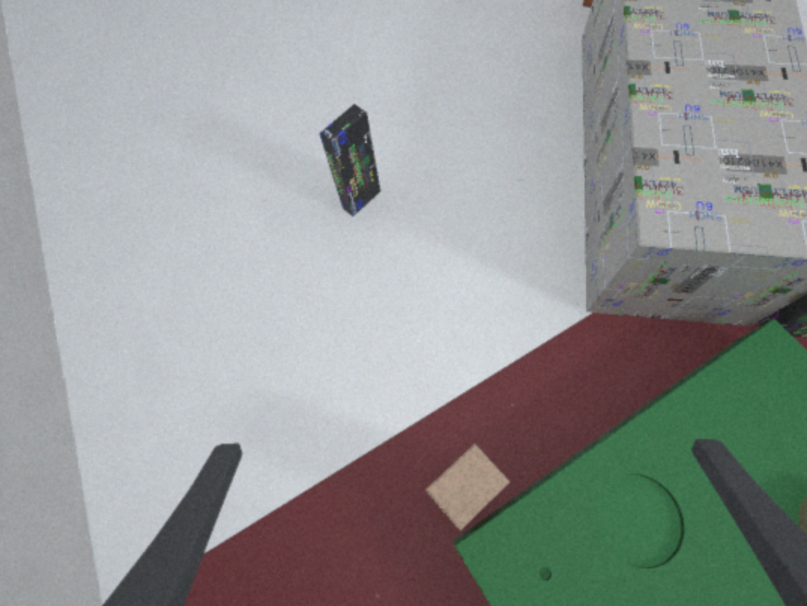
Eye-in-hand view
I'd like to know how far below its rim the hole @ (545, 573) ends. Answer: 0.003 m
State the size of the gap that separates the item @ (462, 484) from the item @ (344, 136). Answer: 0.162 m
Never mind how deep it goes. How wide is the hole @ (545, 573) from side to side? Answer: 0.005 m
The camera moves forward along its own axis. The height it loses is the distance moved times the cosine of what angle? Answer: 24 deg
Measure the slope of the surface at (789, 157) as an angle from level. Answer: 0 deg
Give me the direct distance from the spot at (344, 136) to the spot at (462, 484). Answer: 0.179 m
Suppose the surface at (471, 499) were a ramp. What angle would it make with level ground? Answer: 0 deg
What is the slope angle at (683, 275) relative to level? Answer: 90 deg
